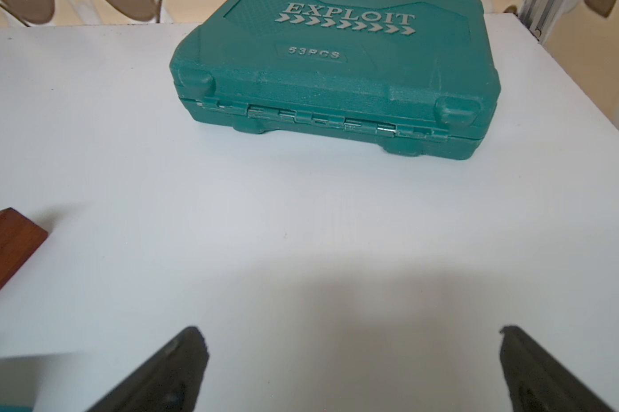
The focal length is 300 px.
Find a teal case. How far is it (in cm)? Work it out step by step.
Position in the image: (329, 66)
Edge pixels: (177, 47), (498, 77)
Apparent size = sqrt((498 - 177)^2 + (77 - 47)^2) = 322 px
Physical size: about 24.4 cm
Depth = focal length * physical size / apparent size = 300 * 24.4 / 322 = 22.7 cm
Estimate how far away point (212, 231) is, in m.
0.197
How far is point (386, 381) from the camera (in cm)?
14.9
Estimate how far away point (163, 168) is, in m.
0.230
